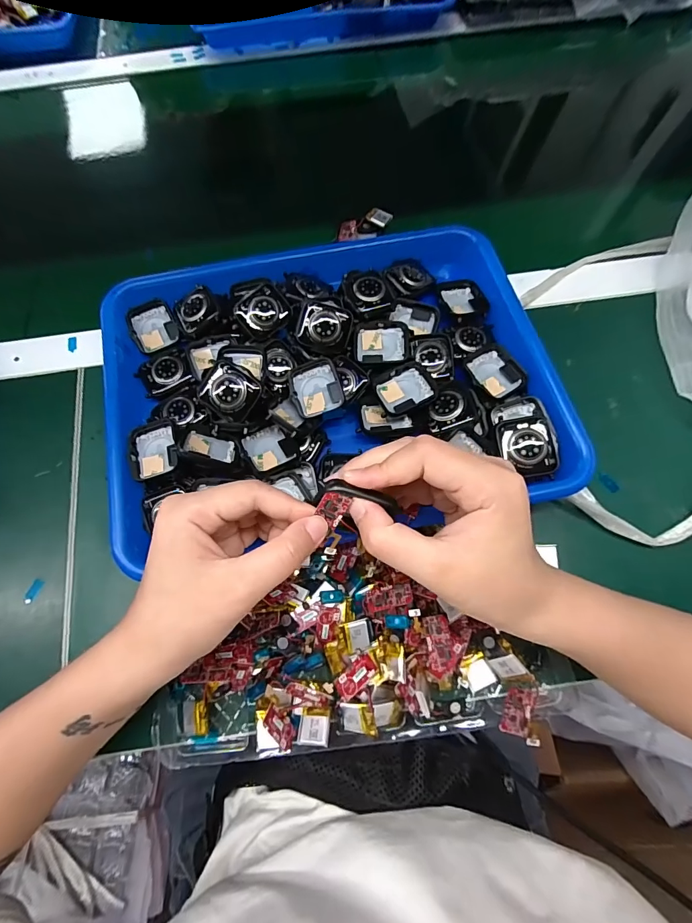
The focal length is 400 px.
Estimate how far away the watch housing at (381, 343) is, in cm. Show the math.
Edges: (354, 343), (409, 343)
Physical size ≈ 4.3 cm
Size in pixels = 409 - 354 = 55 px
Depth = focal length × physical size / size in pixels = 400 × 4.3 / 55 = 31.3 cm
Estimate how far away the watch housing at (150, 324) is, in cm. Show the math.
Edges: (145, 304), (163, 350)
Physical size ≈ 4.1 cm
Size in pixels = √((163 - 145)² + (350 - 304)²) = 49 px
Depth = focal length × physical size / size in pixels = 400 × 4.1 / 49 = 33.5 cm
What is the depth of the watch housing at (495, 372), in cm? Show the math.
Edges: (476, 353), (513, 394)
Physical size ≈ 4.2 cm
Size in pixels = √((513 - 476)² + (394 - 353)²) = 55 px
Depth = focal length × physical size / size in pixels = 400 × 4.2 / 55 = 30.5 cm
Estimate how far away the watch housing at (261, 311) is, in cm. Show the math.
Edges: (260, 282), (260, 341)
Physical size ≈ 4.7 cm
Size in pixels = 341 - 282 = 59 px
Depth = focal length × physical size / size in pixels = 400 × 4.7 / 59 = 31.9 cm
